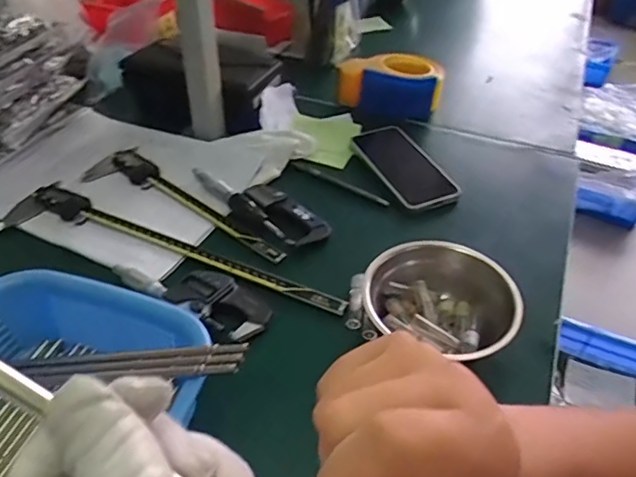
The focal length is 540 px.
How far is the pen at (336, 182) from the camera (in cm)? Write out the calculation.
Edge pixels: (291, 162), (390, 204)
Actual span parallel to the image plane ≈ 12.6 cm
Span in pixels = √((390 - 291)² + (204 - 162)²) = 108 px
Depth = focal length · actual span / span in pixels = 540 · 12.6 / 108 = 63.0 cm
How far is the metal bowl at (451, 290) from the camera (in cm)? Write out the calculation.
Edge pixels: (361, 302), (524, 302)
Actual span parallel to the image plane ≈ 14.3 cm
Span in pixels = 524 - 361 = 163 px
Depth = focal length · actual span / span in pixels = 540 · 14.3 / 163 = 47.4 cm
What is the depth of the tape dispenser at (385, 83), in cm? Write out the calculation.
Edge pixels: (338, 81), (442, 88)
Actual span parallel to the image plane ≈ 15.0 cm
Span in pixels = √((442 - 338)² + (88 - 81)²) = 104 px
Depth = focal length · actual span / span in pixels = 540 · 15.0 / 104 = 77.9 cm
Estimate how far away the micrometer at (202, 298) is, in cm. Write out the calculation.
Edge pixels: (120, 265), (243, 342)
Actual span parallel to the image plane ≈ 13.7 cm
Span in pixels = √((243 - 120)² + (342 - 265)²) = 145 px
Depth = focal length · actual span / span in pixels = 540 · 13.7 / 145 = 51.0 cm
